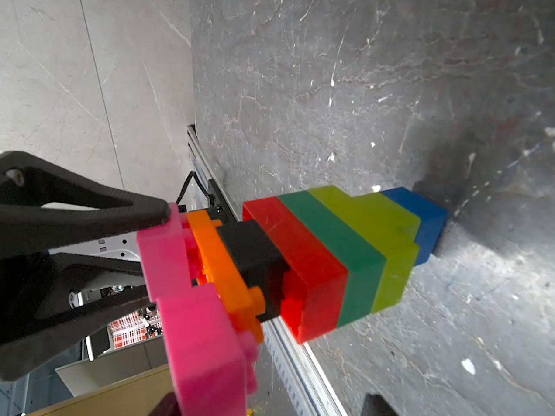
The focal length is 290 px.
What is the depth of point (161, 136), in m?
0.72
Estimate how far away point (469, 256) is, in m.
0.15
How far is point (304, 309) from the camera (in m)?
0.12
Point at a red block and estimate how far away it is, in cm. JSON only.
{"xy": [317, 275], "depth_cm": 12.1}
